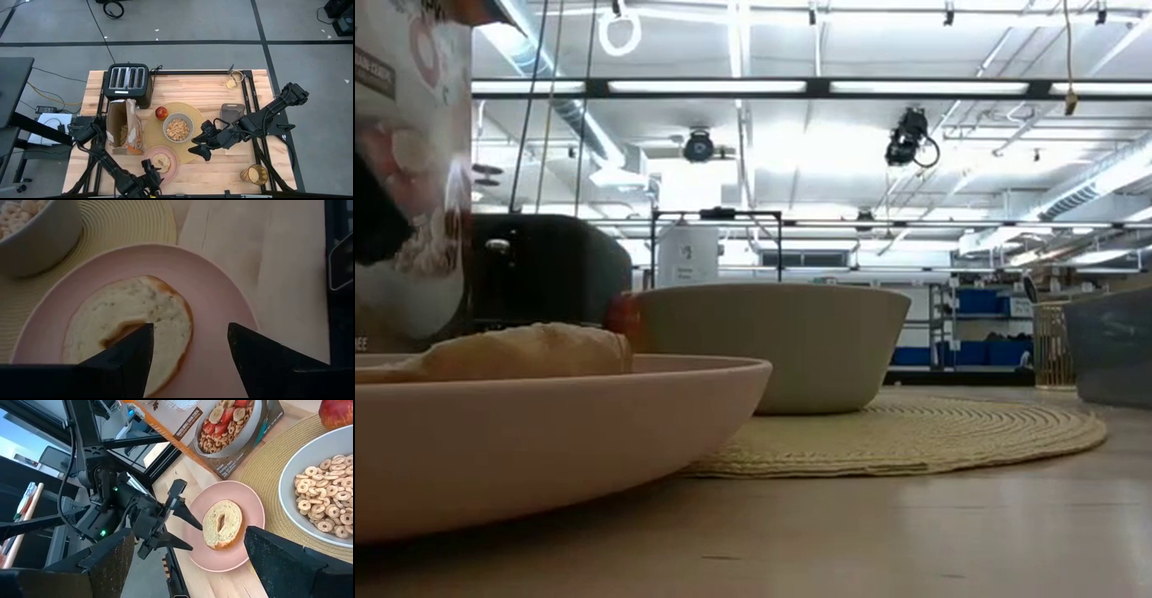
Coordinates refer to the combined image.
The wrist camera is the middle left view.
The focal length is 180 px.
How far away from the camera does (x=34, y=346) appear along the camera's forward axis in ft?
0.512

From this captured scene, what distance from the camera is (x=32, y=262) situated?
0.193m

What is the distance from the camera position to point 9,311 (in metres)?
0.198

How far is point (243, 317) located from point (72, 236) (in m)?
0.214

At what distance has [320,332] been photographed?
14.7cm

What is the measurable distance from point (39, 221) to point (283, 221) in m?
0.254

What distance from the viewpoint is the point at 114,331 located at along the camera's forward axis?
14.9 centimetres

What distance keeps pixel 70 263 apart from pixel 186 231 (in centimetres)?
14.8

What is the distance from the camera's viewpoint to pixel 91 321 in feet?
0.506

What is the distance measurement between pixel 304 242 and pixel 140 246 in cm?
17.0

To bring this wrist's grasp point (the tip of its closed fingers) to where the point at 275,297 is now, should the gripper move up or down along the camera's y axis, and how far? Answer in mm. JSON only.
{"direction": "up", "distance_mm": 22}

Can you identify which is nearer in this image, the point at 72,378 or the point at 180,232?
the point at 72,378

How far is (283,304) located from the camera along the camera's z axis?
161 mm

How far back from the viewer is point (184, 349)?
135 millimetres

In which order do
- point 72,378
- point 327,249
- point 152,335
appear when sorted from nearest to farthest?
point 72,378
point 152,335
point 327,249

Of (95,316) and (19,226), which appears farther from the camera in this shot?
(19,226)

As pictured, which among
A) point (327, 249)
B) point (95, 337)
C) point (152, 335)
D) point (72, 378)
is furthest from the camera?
point (327, 249)

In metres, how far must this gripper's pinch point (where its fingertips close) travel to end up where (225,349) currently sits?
0.057

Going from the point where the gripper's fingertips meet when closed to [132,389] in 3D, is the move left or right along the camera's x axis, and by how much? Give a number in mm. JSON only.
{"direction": "left", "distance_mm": 28}

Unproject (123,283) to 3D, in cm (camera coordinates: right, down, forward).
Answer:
(-4.9, -1.6, 16.0)

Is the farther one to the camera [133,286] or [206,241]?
[206,241]

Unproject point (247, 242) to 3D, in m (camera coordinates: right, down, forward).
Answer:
(0.078, -0.065, 0.196)

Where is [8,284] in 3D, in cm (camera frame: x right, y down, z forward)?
(-20.7, -2.0, 21.7)

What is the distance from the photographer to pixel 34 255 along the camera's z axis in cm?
18.6

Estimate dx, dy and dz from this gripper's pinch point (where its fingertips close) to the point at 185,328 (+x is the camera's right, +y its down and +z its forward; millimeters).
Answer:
(-4, 2, 29)

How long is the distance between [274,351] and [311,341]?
0.348 feet

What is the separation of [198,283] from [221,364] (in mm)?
75
